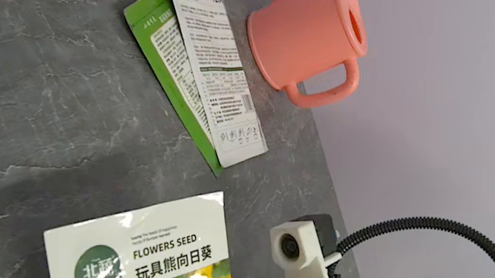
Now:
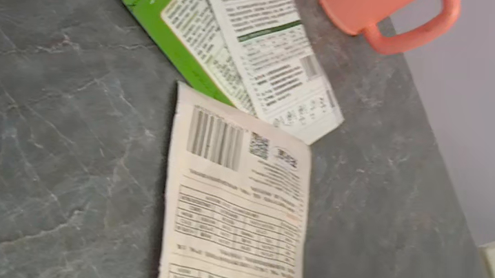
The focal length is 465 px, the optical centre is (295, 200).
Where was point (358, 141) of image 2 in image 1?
[277, 169]
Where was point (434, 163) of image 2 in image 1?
[331, 202]
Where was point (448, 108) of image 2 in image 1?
[343, 163]
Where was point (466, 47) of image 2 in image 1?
[359, 116]
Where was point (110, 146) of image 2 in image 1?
[110, 121]
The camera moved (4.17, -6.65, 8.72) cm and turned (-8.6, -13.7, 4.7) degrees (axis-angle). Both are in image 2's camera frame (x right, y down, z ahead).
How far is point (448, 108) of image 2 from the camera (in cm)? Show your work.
Same point in image 1: (343, 163)
Lens distortion: small, but non-square pixels can throw off triangulation
Depth: about 60.7 cm
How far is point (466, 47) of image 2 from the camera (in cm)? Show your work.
Same point in image 1: (359, 116)
Lens distortion: small, but non-square pixels can throw off triangulation
Depth: about 57.3 cm
